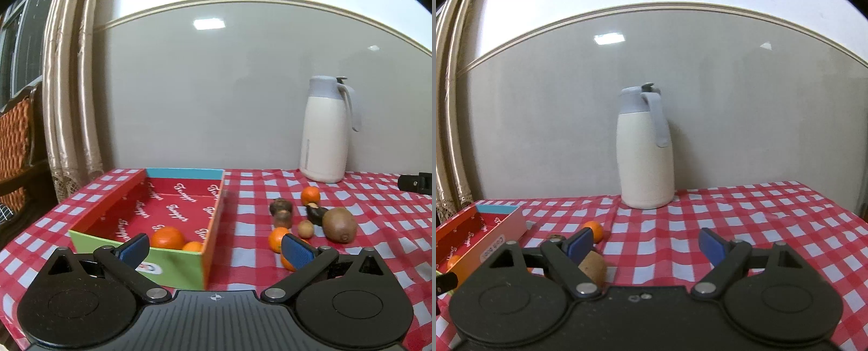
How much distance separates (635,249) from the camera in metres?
0.310

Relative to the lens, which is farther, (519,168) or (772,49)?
(519,168)

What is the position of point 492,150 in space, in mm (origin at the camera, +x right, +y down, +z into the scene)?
(-555, -117, 564)

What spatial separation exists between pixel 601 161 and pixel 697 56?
1.321 feet

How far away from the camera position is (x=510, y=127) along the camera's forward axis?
538mm

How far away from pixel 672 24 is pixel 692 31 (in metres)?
0.060

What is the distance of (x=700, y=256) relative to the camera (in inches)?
10.99

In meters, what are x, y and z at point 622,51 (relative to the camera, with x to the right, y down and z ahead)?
(-0.066, -0.358, 0.463)

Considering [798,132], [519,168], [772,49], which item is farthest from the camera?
[519,168]

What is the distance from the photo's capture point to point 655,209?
1.445 feet

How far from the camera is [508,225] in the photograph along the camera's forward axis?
0.311 metres

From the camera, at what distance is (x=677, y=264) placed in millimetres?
263

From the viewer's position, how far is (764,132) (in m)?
0.506

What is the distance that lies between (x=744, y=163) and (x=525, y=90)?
0.707m

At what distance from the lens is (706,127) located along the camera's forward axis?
51.4 centimetres

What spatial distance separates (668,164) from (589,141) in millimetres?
247

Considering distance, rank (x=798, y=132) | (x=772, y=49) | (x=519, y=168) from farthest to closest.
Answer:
(x=519, y=168) → (x=798, y=132) → (x=772, y=49)

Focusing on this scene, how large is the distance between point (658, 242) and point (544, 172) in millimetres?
451

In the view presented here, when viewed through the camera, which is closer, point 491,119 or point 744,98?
point 744,98

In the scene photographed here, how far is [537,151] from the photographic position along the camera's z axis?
559mm

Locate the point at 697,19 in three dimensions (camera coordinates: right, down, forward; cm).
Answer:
(14.7, -46.5, 41.7)

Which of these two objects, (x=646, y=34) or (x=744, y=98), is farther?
(x=744, y=98)

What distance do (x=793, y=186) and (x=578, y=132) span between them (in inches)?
25.17
